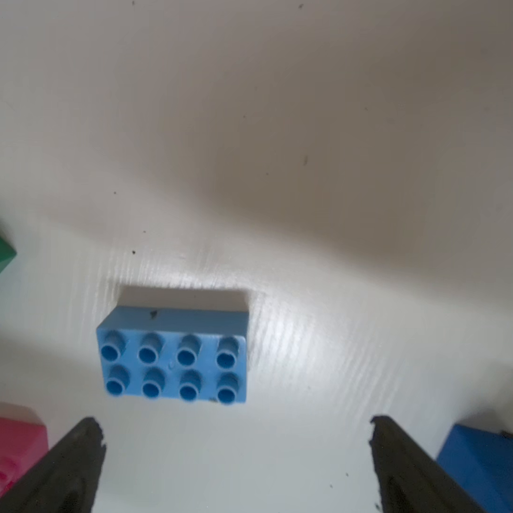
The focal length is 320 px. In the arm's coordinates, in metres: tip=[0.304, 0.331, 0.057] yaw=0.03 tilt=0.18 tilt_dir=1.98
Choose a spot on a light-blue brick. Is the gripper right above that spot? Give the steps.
Light-blue brick: at (173, 361)
Where the gripper would land: (236, 365)
Error right in the picture ≈ -0.027 m
Error up in the picture ≈ 0.000 m
Picture right, in the arm's axes = (cos(yaw), sin(yaw)) = (cos(0.03), sin(0.03)) = (1.000, 0.030)
Picture up, in the arm's axes = (-sin(yaw), cos(yaw)) = (-0.030, 1.000)
Move = error right × picture right + error up × picture up = -0.027 × (1.000, 0.030) + 0.000 × (-0.030, 1.000) = (-0.027, -0.001) m
New position = tip + move = (0.304, 0.331) + (-0.027, -0.001) = (0.277, 0.330) m
Length of the move = √((-0.027)² + (-0.001)²) = 0.027 m
Lined up (within 0.02 m)? 0.027 ≥ 0.02, so no
